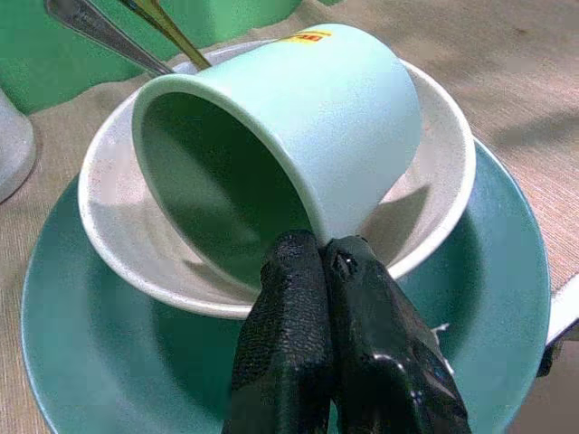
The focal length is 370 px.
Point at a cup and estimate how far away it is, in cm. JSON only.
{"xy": [292, 135], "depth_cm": 9.3}
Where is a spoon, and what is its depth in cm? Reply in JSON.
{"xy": [79, 15], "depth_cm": 16.4}
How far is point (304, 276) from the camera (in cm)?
7.4
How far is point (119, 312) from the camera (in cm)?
15.9
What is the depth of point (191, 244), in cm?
14.7
